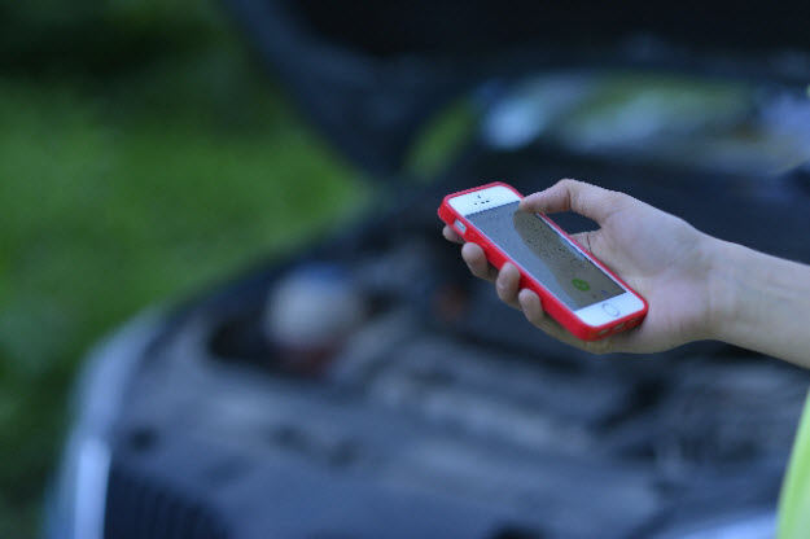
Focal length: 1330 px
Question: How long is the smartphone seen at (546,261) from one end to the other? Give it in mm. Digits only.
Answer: 113

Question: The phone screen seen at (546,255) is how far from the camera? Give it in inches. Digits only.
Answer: 26.6

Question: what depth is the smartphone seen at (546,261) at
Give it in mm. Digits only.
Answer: 674

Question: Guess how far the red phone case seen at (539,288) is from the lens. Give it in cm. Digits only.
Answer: 66.2

